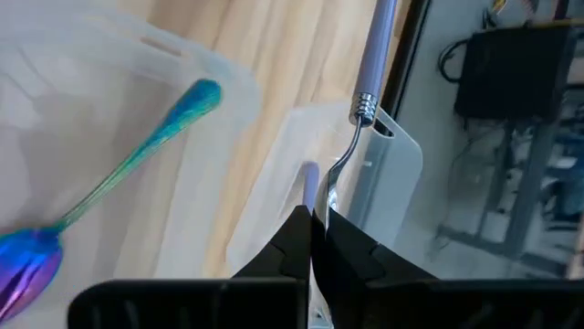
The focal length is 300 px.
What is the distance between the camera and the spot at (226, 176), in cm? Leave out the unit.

26.5

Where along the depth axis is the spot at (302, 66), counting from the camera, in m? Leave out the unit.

0.295

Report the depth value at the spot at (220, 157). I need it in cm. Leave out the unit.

25.8

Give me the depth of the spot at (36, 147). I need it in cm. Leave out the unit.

18.1

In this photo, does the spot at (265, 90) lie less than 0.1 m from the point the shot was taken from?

no

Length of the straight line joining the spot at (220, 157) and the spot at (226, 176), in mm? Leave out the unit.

19

